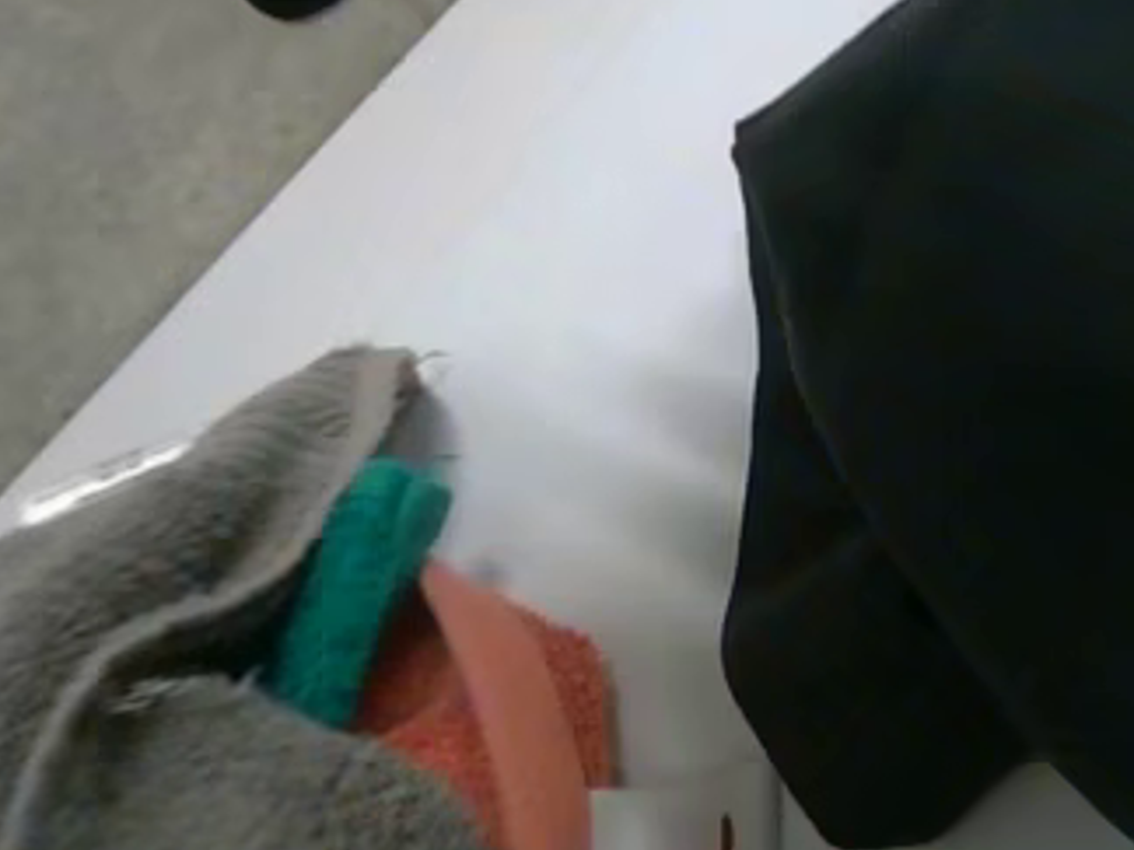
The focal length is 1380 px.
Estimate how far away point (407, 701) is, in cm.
24.4
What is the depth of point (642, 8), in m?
0.517
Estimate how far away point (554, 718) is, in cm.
24.2
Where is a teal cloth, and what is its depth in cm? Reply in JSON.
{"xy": [365, 578], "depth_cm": 25.2}
